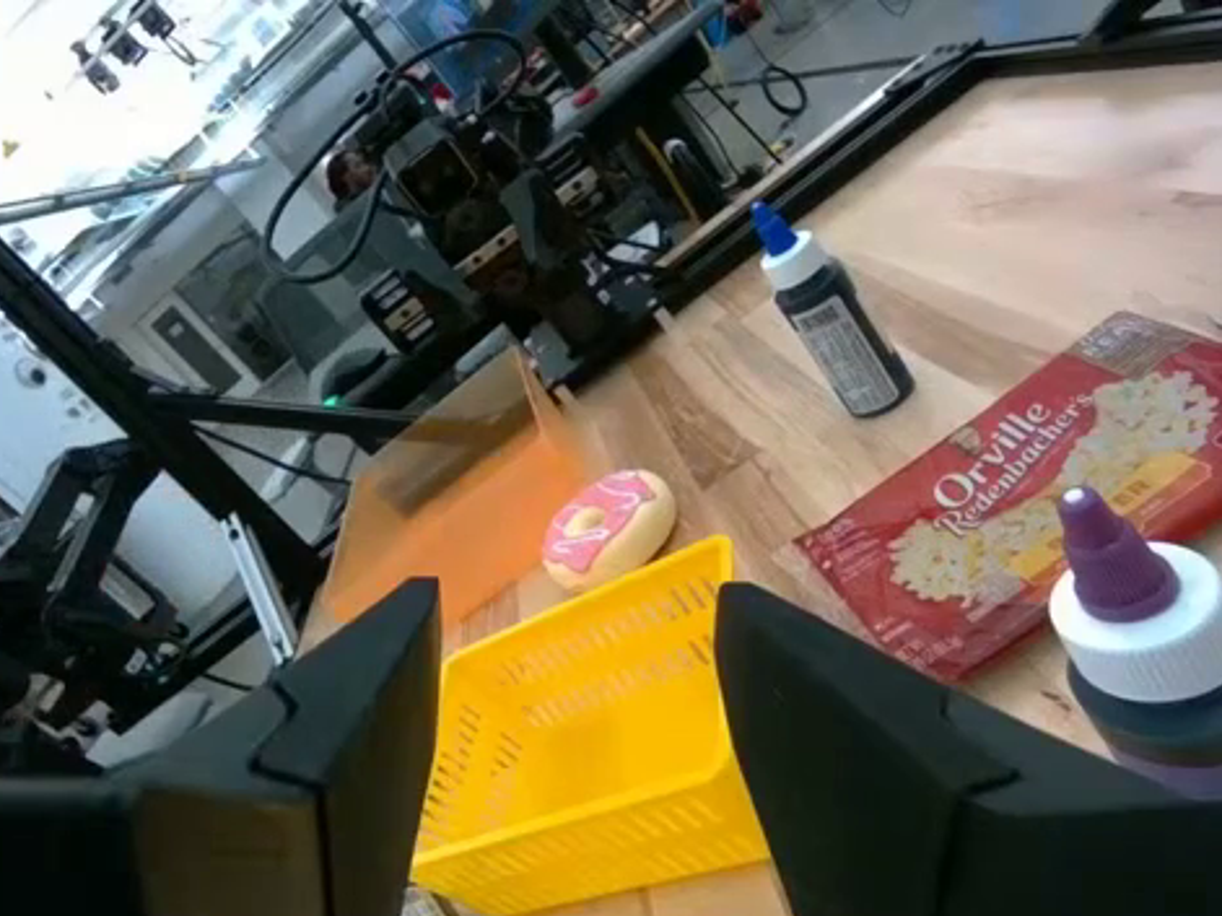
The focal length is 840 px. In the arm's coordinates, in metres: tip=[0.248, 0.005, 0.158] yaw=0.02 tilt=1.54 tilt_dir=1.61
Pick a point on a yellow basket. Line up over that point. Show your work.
Yellow basket: at (647, 813)
Where the gripper would land: below the image
Offset right in the image: about -0.061 m
Offset up in the image: about 0.109 m
Image right, in the arm's axes = (cos(yaw), sin(yaw)) = (cos(0.02), sin(0.02)) = (1.000, 0.020)
Image up, in the arm's axes = (-sin(yaw), cos(yaw)) = (-0.020, 1.000)
Move = offset right * image right + offset up * image up = -0.061 * (1.000, 0.020) + 0.109 * (-0.020, 1.000) = (-0.063, 0.108) m
New position = tip + move = (0.248, 0.005) + (-0.063, 0.108) = (0.185, 0.113) m
Length of the move = sqrt((-0.063)^2 + 0.108^2) = 0.125 m
Lined up before the move (within 0.02 m)? 0.125 >= 0.02, so no
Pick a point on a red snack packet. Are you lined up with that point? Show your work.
Red snack packet: at (1166, 416)
Where the gripper would land: below the image
Offset right in the image: about 0.149 m
Offset up in the image: about 0.174 m
Image right, in the arm's axes = (cos(yaw), sin(yaw)) = (cos(0.02), sin(0.02)) = (1.000, 0.020)
Image up, in the arm's axes = (-sin(yaw), cos(yaw)) = (-0.020, 1.000)
Move = offset right * image right + offset up * image up = 0.149 * (1.000, 0.020) + 0.174 * (-0.020, 1.000) = (0.146, 0.177) m
New position = tip + move = (0.248, 0.005) + (0.146, 0.177) = (0.394, 0.182) m
Length of the move = sqrt(0.146^2 + 0.177^2) = 0.229 m
Lined up (within 0.02 m)? 0.229 >= 0.02, so no
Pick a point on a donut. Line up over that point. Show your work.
Donut: at (613, 522)
Where the gripper would land: below the image
Offset right in the image: about -0.050 m
Offset up in the image: about 0.317 m
Image right, in the arm's axes = (cos(yaw), sin(yaw)) = (cos(0.02), sin(0.02)) = (1.000, 0.020)
Image up, in the arm's axes = (-sin(yaw), cos(yaw)) = (-0.020, 1.000)
Move = offset right * image right + offset up * image up = -0.050 * (1.000, 0.020) + 0.317 * (-0.020, 1.000) = (-0.056, 0.316) m
New position = tip + move = (0.248, 0.005) + (-0.056, 0.316) = (0.192, 0.321) m
Length of the move = sqrt((-0.056)^2 + 0.316^2) = 0.321 m
Lined up before the move (within 0.02 m)? 0.321 >= 0.02, so no
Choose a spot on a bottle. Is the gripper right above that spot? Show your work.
Bottle: at (860, 364)
Where the gripper would land: below the image
Offset right in the image: about 0.096 m
Offset up in the image: about 0.302 m
Image right, in the arm's axes = (cos(yaw), sin(yaw)) = (cos(0.02), sin(0.02)) = (1.000, 0.020)
Image up, in the arm's axes = (-sin(yaw), cos(yaw)) = (-0.020, 1.000)
Move = offset right * image right + offset up * image up = 0.096 * (1.000, 0.020) + 0.302 * (-0.020, 1.000) = (0.090, 0.304) m
New position = tip + move = (0.248, 0.005) + (0.090, 0.304) = (0.338, 0.309) m
Length of the move = sqrt(0.090^2 + 0.304^2) = 0.317 m
Lined up (within 0.02 m)? 0.317 >= 0.02, so no
